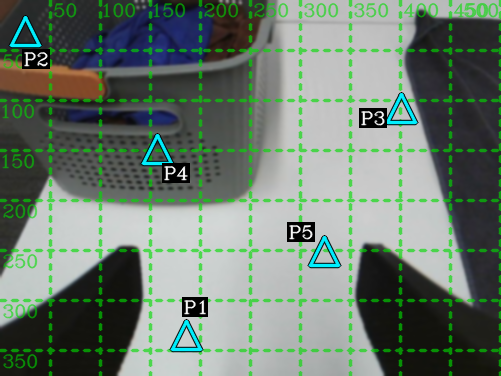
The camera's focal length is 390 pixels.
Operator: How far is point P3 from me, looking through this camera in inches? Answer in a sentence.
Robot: The camera's distance to point P3 comes out to 21.1 inches.
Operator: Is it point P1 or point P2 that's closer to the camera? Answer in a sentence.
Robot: Checking point P1 against point P2, the one with less depth is point P1.
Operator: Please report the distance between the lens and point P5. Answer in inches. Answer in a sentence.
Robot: The camera is separated from point P5 by 15.5 inches.
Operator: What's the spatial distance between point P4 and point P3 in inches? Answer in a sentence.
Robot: Between point P4 and point P3, the distance is 13.8 inches.
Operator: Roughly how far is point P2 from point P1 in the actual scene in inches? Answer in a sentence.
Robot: The straight-line distance between point P2 and point P1 is 13.7 inches.
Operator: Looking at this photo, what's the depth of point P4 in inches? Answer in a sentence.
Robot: Point P4 sits 14.0 inches from the camera.
